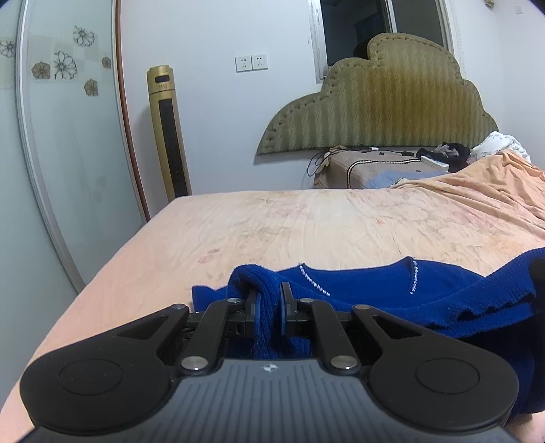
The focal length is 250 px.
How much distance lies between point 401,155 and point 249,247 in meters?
1.152

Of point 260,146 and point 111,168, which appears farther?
point 260,146

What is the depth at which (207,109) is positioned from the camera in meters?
1.250

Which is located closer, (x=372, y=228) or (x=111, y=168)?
(x=372, y=228)

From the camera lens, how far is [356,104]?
126.6cm

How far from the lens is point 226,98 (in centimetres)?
123.7

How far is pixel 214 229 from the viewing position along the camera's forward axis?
0.543 metres

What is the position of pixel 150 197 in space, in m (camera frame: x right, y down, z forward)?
(-0.721, -0.175, 1.429)

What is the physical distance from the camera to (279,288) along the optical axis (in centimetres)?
12.9

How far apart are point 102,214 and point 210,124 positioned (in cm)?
73.3

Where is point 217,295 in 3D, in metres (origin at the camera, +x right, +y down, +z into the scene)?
(-0.063, 0.083, 0.297)

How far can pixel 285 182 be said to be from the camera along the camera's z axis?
146.9cm

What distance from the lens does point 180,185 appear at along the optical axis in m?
1.171

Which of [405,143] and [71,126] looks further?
[405,143]

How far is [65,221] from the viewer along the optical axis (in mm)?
699

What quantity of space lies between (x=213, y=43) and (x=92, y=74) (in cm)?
65.6

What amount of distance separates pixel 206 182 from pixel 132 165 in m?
0.457

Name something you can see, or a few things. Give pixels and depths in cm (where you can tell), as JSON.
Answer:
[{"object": "bed", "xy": [306, 232], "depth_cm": 50.0}, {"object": "blue sweater", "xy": [374, 290], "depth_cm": 33.2}, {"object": "dark window", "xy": [378, 27]}]
